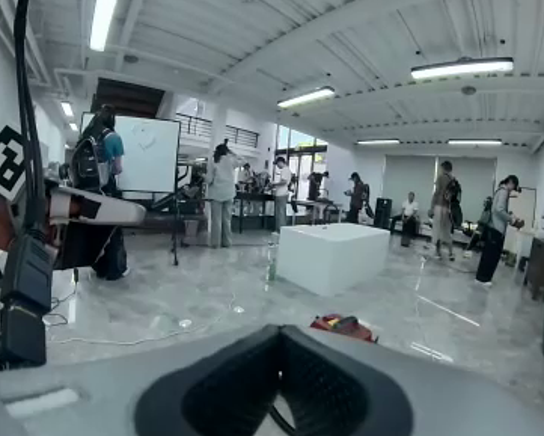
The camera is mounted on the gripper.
Between the spot at pixel (308, 297) and the spot at pixel (234, 258), which is further from where the shot was taken?
Answer: The spot at pixel (234, 258) is farther.
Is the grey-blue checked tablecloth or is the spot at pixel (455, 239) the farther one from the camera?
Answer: No grey-blue checked tablecloth in view, so I can't say.
what depth is the spot at pixel (409, 249) at
Answer: About 14.8 ft.
Give the pixel coordinates of the white block.
Answer: (333, 254)
